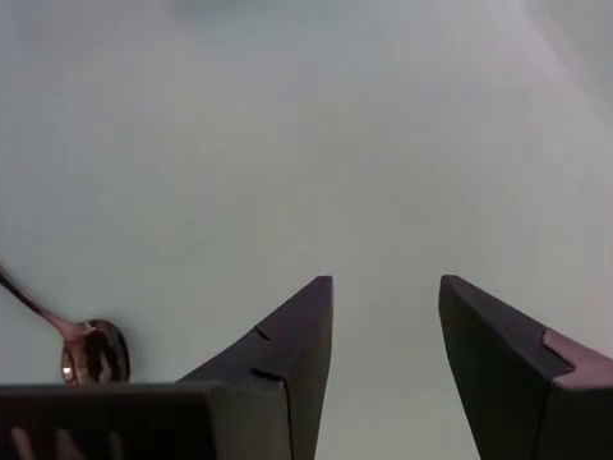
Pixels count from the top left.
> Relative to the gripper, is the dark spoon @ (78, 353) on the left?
Yes.
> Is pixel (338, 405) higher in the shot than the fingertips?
No.
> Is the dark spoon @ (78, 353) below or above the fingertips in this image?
Below.
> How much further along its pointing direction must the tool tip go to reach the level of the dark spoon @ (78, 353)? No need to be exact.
0.09 m.
